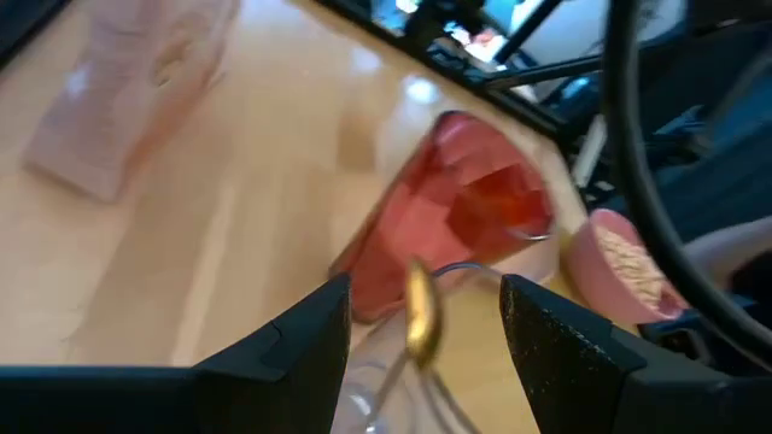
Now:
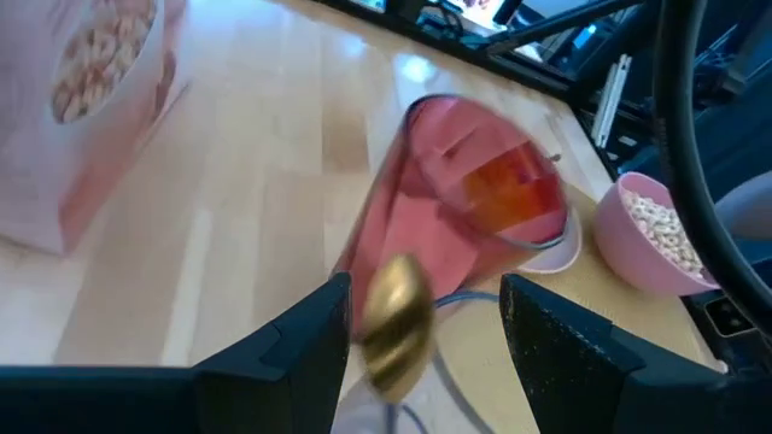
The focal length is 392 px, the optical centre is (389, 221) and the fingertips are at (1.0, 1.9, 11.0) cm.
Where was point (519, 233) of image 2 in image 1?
[513, 229]
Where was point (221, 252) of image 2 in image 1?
[243, 224]
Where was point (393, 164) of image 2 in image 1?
[419, 160]
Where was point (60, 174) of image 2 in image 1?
[136, 128]
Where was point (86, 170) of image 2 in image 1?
[149, 130]
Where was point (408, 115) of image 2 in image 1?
[438, 121]
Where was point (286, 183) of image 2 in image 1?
[303, 173]
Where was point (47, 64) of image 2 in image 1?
[159, 36]
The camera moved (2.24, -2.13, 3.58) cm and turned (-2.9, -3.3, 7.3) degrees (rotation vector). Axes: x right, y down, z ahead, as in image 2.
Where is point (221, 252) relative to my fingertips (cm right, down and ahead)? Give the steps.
Same point in image 1: (243, 224)
Lens distortion: small
Without the rotation = (243, 224) rotated by (2.9, 3.3, -7.3) degrees = (268, 221)
Shift in x = 268 − 221 = 47 px
Pixels from centre = 268 − 389 = -121 px
Depth = (focal length × move right − pixels from centre × move ahead) ÷ shift = (392 × 2.24 − (-121) × 3.58) ÷ 47 = (878.08 − (-433.18)) ÷ 47 = 1311.26 ÷ 47 = 27.9 cm
Right of the camera ≈ -12.1 cm
Down from the camera ≈ 2.3 cm
Offset = (right, down, depth) − fingertips = (-12.1, 2.3, 27.9) − (1.0, 1.9, 11.0) = (-13.1, 0.4, 16.9) cm
Would the fingertips close on that exact spot? no
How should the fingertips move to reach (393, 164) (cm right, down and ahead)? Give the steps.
Same point in image 1: (419, 160)
Lens distortion: small
Without the rotation = (419, 160) rotated by (2.9, 3.3, -7.3) degrees = (433, 134)
Shift in x = 433 − 393 = 40 px
Pixels from centre = 433 − 389 = 44 px
Depth = (focal length × move right − pixels from centre × move ahead) ÷ shift = (392 × 2.24 − 44 × 3.58) ÷ 40 = (878.08 − 157.52) ÷ 40 = 720.56 ÷ 40 = 18.0 cm
Right of the camera = (x − centre x) × depth ÷ focal length = (393 − 389) × 18.0 ÷ 392 = 0.2 cm
Down from the camera = (y − centre y) × depth ÷ focal length = (164 − 221) × 18.0 ÷ 392 = -2.6 cm
Offset = (right, down, depth) − fingertips = (0.2, -2.6, 18.0) − (1.0, 1.9, 11.0) = (-0.8, -4.5, 7.0) cm
Would the fingertips close on that exact spot? no
